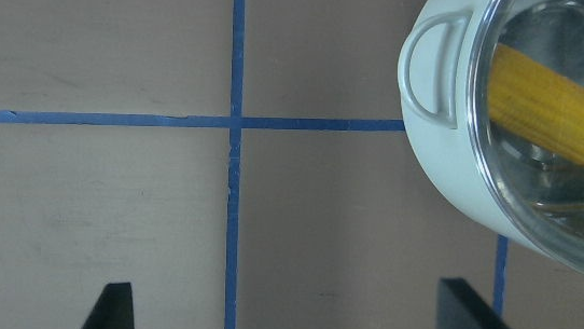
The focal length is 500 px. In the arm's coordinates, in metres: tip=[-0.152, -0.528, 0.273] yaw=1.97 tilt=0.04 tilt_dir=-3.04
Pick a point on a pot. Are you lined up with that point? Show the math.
Pot: pixel (445, 154)
Spot straight below the gripper: (253, 157)
Offset right in the image: about 0.126 m
Offset up in the image: about 0.016 m
Image right, in the arm's axes = (cos(yaw), sin(yaw)) = (cos(1.97), sin(1.97)) = (-0.389, 0.921)
Image up, in the arm's axes = (-sin(yaw), cos(yaw)) = (-0.921, -0.389)
Move = offset right * image right + offset up * image up = 0.126 * (-0.389, 0.921) + 0.016 * (-0.921, -0.389) = (-0.064, 0.110) m
New position = tip + move = (-0.152, -0.528) + (-0.064, 0.110) = (-0.216, -0.418) m
Distance to move = sqrt((-0.064)^2 + 0.110^2) = 0.127 m
Lined up (within 0.02 m)? 0.127 >= 0.02, so no
